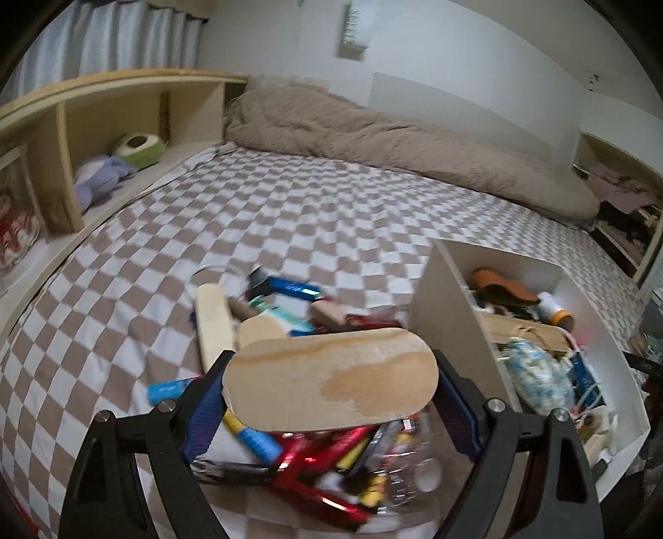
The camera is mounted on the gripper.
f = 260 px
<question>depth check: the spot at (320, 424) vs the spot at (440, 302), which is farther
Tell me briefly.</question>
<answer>the spot at (440, 302)</answer>
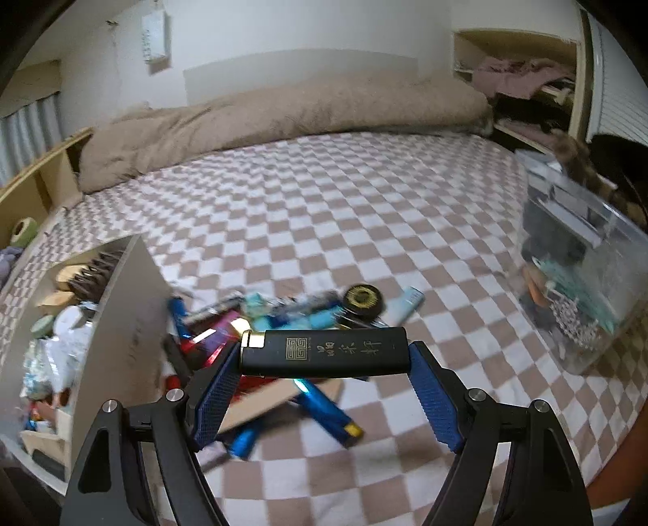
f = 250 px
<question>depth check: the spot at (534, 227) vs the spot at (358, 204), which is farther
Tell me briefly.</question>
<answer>the spot at (358, 204)</answer>
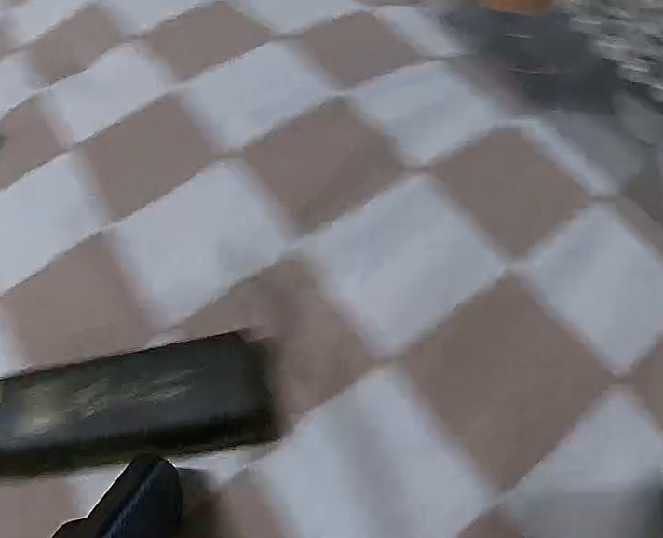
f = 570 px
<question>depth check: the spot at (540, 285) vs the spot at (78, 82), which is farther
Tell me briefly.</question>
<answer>the spot at (78, 82)</answer>
